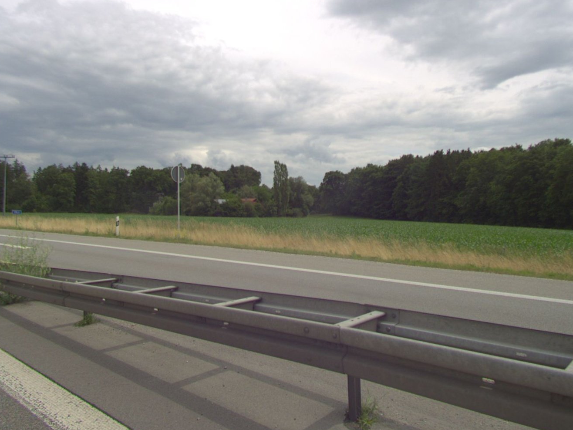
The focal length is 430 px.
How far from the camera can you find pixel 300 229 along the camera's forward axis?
2112 inches

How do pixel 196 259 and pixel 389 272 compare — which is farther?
pixel 196 259

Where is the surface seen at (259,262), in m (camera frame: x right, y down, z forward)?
(-0.74, 1.25, 11.90)

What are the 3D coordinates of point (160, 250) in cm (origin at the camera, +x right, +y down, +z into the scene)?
(-446, 122, 1522)

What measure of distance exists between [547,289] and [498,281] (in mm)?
866

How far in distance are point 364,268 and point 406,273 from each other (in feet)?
3.92

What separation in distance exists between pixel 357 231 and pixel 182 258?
46122 mm

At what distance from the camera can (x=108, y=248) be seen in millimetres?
15818

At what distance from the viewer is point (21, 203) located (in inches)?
1220

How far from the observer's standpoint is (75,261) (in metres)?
12.1

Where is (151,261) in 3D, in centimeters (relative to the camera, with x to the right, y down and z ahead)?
(-375, 125, 1201)

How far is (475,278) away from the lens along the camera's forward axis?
9.44m

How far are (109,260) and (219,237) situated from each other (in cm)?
2377

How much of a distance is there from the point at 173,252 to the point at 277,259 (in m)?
4.00

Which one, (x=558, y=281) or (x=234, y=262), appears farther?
(x=234, y=262)

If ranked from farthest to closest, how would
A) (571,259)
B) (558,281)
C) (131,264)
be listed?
(571,259) → (131,264) → (558,281)

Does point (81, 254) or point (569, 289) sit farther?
point (81, 254)

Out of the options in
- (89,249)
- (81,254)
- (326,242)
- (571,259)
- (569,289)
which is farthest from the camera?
(326,242)

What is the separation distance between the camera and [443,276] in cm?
966

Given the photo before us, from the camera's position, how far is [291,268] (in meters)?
11.1

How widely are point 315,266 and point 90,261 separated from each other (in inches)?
250

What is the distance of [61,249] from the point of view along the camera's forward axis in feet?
51.3

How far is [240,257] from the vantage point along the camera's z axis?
13.2 meters
